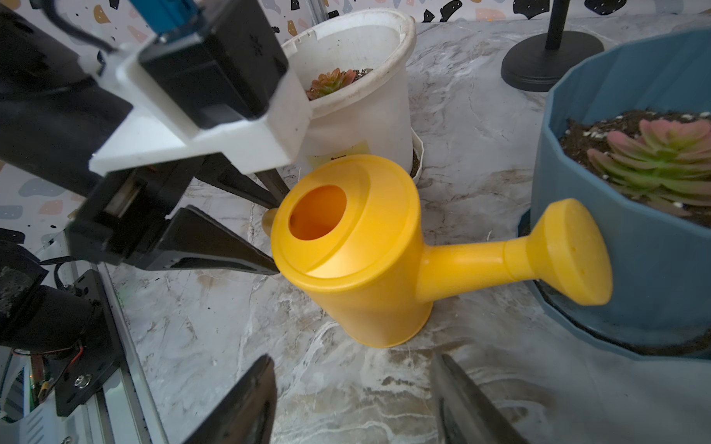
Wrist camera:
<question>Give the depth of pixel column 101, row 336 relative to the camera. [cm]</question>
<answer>The depth is 31.2 cm.</answer>
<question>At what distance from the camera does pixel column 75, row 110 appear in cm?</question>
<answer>10.7 cm or so.</answer>
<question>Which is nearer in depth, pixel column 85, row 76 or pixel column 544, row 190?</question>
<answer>Pixel column 85, row 76, it seems.</answer>
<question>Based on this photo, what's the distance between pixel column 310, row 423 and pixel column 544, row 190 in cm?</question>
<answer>My estimate is 22.7 cm.</answer>
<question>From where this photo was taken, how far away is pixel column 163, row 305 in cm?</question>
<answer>About 32.7 cm from the camera.</answer>
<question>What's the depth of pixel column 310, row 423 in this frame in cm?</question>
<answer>That's 20.8 cm.</answer>
